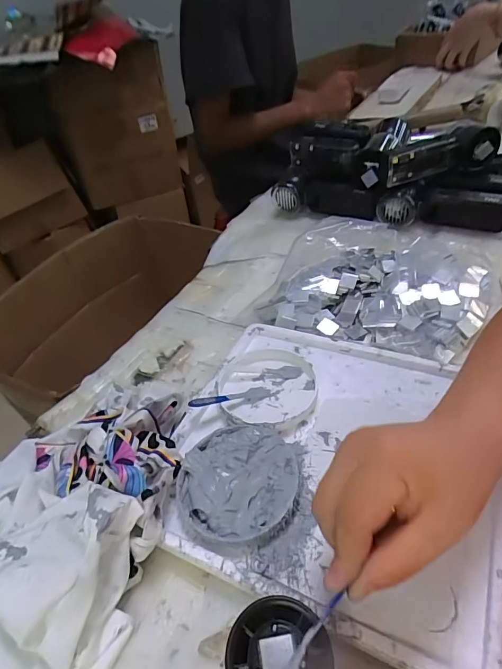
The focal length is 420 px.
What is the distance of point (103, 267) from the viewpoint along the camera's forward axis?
1062 mm

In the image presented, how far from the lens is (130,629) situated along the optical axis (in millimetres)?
287

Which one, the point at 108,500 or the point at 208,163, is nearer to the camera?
the point at 108,500

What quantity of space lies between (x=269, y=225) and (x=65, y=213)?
1151 millimetres

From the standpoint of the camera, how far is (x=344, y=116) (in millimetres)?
912

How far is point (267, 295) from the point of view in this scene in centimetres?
55.0

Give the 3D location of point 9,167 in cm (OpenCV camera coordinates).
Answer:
(-82.8, -57.2, 142.7)

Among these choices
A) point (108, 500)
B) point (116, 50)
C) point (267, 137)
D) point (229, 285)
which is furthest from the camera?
point (116, 50)

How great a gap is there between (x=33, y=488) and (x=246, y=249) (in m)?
0.42

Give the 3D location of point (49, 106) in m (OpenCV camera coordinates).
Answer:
(-0.629, -0.711, 1.300)

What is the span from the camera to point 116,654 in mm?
279

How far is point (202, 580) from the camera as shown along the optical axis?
313mm

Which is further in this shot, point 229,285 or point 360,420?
point 229,285

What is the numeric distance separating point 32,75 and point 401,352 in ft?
4.44

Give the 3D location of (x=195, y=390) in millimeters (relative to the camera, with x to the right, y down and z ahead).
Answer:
(-60, 62, 455)

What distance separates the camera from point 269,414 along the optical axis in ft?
1.31

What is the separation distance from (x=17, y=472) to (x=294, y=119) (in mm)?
851

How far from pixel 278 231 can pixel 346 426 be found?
367 millimetres

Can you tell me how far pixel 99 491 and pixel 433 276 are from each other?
1.385 ft

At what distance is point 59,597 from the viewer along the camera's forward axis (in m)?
0.27

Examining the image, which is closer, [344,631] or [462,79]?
[344,631]

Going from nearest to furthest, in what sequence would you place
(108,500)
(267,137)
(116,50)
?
(108,500) < (267,137) < (116,50)

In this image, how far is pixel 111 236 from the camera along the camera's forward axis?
99.6 cm
